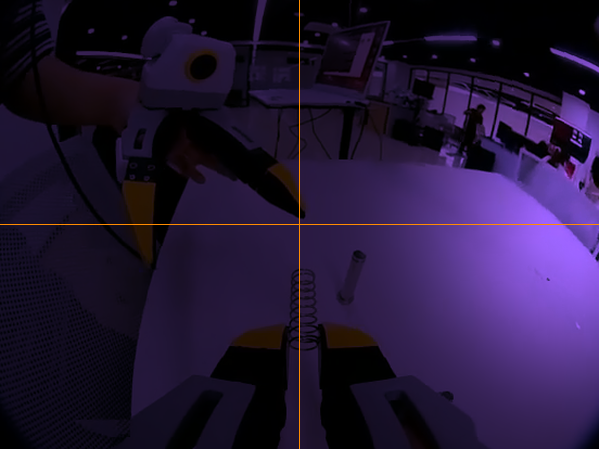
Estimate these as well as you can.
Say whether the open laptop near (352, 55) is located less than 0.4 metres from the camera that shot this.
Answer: No
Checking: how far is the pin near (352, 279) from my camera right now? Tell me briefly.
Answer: Depth: 0.194 metres.
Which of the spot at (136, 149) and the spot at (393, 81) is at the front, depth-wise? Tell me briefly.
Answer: It looks like the spot at (136, 149) is nearer.
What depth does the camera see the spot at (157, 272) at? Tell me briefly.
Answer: 0.215 metres or so.
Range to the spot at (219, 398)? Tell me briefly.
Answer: Looks like 0.050 metres.
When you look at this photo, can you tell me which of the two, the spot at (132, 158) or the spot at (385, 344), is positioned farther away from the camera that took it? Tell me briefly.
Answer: It's the spot at (385, 344).
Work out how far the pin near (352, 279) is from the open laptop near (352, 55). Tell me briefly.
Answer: Close to 0.653 metres.
